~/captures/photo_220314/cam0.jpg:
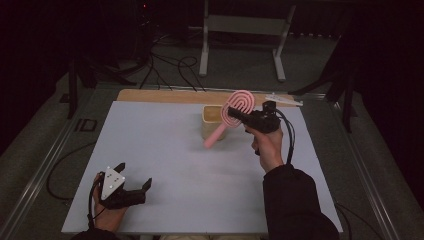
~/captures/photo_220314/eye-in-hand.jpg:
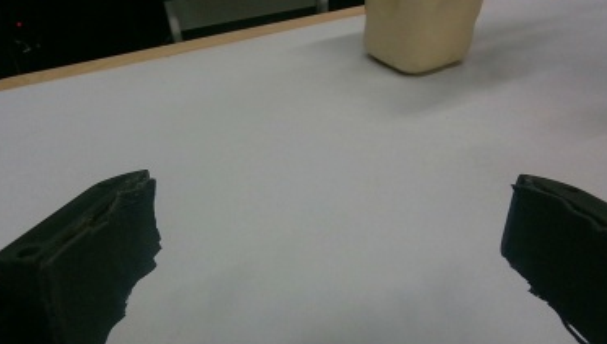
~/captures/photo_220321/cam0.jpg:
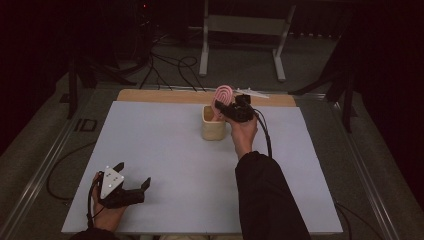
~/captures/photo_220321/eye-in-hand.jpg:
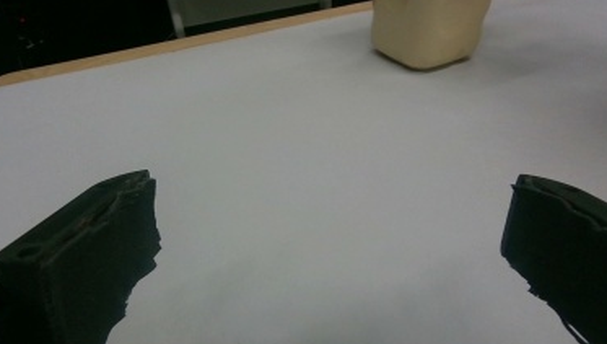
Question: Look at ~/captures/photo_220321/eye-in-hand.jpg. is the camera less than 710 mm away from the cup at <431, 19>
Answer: Yep.

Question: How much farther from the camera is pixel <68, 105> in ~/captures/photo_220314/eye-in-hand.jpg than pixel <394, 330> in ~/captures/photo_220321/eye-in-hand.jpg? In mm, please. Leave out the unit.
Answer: 168

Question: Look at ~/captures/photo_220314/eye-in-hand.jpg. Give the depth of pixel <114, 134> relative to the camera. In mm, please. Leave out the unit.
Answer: 275

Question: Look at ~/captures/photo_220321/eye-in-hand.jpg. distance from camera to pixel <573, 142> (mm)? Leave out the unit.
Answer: 240

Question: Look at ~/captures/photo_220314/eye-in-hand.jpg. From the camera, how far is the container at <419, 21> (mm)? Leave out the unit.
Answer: 295

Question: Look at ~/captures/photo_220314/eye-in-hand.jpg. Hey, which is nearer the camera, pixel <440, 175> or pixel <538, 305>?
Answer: pixel <538, 305>

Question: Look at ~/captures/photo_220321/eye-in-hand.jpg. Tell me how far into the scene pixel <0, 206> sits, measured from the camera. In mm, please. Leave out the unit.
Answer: 212

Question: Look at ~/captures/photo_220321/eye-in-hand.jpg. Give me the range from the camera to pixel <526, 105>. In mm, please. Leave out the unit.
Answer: 279

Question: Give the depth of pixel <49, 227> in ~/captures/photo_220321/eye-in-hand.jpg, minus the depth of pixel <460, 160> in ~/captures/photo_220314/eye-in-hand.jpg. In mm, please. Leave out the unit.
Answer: -175

